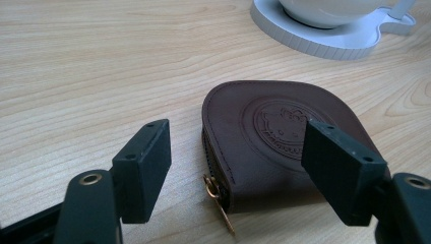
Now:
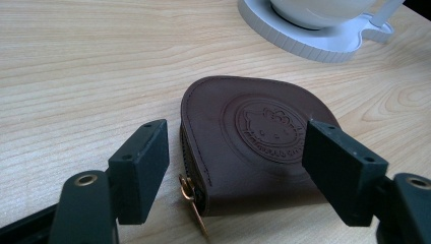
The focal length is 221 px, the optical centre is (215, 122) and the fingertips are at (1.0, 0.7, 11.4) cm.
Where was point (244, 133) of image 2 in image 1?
[263, 133]
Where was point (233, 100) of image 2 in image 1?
[251, 102]
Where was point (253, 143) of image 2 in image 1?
[272, 142]
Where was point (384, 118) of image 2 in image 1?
[410, 112]
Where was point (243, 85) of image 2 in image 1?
[260, 88]
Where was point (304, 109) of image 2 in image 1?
[322, 107]
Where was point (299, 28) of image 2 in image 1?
[313, 29]
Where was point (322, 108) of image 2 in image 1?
[341, 106]
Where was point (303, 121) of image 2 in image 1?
[321, 119]
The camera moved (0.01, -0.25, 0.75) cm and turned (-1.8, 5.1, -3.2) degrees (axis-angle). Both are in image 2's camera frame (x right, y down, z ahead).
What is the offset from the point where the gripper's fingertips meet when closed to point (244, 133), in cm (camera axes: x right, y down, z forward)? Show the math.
Match in image 1: (263, 133)
Lens distortion: small
Without the rotation = (263, 133) rotated by (1.8, -5.1, 3.2) degrees = (242, 128)
Shift in y = 128 - 133 = -5 px, too small to triangulate
Estimated depth ≈ 12.4 cm
Right of the camera = (x - centre x) × depth / focal length = (244 - 215) × 12.4 / 221 = 1.6 cm
Down from the camera = (y - centre y) × depth / focal length = (133 - 122) × 12.4 / 221 = 0.6 cm
From the fingertips = (right, down, depth) - fingertips = (1.6, 0.6, 12.4) - (1.0, 0.7, 11.4) = (0.6, -0.1, 1.0) cm
If I closed now, would that point be between the fingertips? maybe
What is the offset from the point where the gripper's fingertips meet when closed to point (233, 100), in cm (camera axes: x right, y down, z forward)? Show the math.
Match in image 1: (251, 102)
Lens distortion: small
Without the rotation = (251, 102) rotated by (1.8, -5.1, 3.2) degrees = (232, 97)
Shift in y = 97 - 100 = -3 px, too small to triangulate
Estimated depth ≈ 13.9 cm
Right of the camera = (x - centre x) × depth / focal length = (233 - 215) × 13.9 / 221 = 1.1 cm
Down from the camera = (y - centre y) × depth / focal length = (100 - 122) × 13.9 / 221 = -1.4 cm
From the fingertips = (right, down, depth) - fingertips = (1.1, -1.4, 13.9) - (1.0, 0.7, 11.4) = (0.1, -2.1, 2.5) cm
If I closed now, would that point be between the fingertips? no
